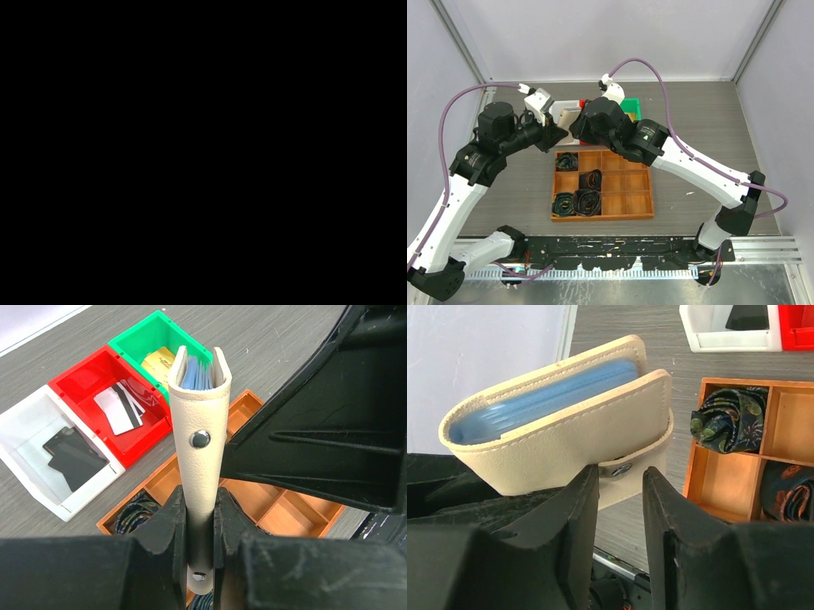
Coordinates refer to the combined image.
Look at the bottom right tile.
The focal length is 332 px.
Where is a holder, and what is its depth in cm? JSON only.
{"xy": [566, 422], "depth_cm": 11.0}
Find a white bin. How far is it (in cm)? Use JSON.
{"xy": [704, 315], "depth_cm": 45.9}
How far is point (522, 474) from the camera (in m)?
0.124
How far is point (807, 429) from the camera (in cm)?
39.2
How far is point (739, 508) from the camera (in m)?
0.433
